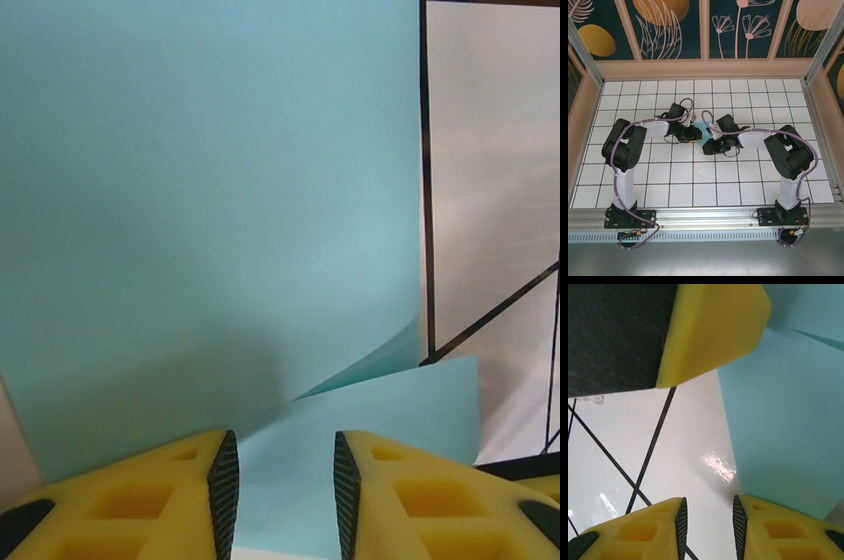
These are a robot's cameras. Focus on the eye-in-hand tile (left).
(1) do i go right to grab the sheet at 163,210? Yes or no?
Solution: No.
